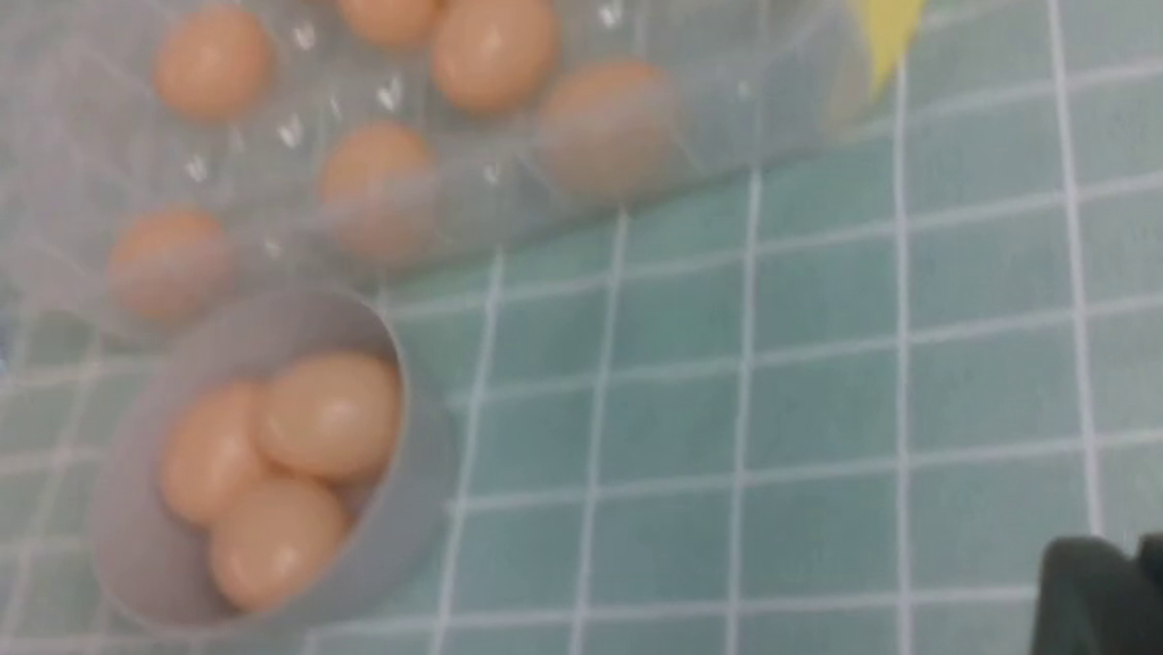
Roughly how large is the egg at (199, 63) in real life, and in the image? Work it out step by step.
Physical size ≈ 4.7 cm
Edge pixels: (155, 63), (273, 63)
Size in pixels = 273 - 155 = 118 px
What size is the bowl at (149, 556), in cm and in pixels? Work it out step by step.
Physical size ≈ 12.0 cm
Edge pixels: (91, 503), (446, 424)
Size in pixels = sqrt((446 - 91)^2 + (503 - 424)^2) = 364 px
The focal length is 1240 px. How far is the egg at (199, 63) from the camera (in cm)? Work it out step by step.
Depth = focal length * physical size / size in pixels = 1240 * 4.7 / 118 = 49.4 cm
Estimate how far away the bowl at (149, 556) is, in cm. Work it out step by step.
Depth = focal length * physical size / size in pixels = 1240 * 12.0 / 364 = 40.9 cm
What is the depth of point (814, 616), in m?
0.332
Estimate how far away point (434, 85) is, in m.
0.491
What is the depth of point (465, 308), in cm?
43.5
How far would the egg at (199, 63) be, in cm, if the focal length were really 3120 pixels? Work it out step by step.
Depth = focal length * physical size / size in pixels = 3120 * 4.7 / 118 = 124.3 cm
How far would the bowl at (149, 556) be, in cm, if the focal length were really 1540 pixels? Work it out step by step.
Depth = focal length * physical size / size in pixels = 1540 * 12.0 / 364 = 50.8 cm
